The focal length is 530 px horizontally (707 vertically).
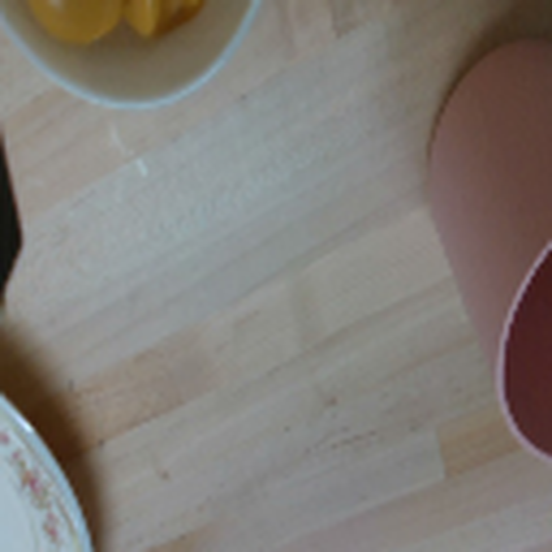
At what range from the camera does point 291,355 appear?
0.28 m

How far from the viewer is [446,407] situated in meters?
0.30

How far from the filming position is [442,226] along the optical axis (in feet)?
0.74

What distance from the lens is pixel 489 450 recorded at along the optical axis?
31.0 centimetres

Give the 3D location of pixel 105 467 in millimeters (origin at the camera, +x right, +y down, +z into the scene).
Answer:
(-99, 84, 310)

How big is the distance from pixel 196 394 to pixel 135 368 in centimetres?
3.4

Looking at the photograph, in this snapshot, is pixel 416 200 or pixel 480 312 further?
pixel 416 200

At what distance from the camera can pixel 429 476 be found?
0.32 m

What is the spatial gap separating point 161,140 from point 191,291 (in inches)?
2.34

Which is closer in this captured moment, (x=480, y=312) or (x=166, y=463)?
(x=480, y=312)

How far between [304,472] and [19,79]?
0.700 feet

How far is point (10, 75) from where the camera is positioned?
0.740ft

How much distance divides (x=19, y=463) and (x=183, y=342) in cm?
10.2

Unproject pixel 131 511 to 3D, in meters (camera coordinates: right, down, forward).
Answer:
(-0.088, 0.107, 0.324)

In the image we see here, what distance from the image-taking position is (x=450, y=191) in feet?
0.70

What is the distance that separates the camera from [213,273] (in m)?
0.26
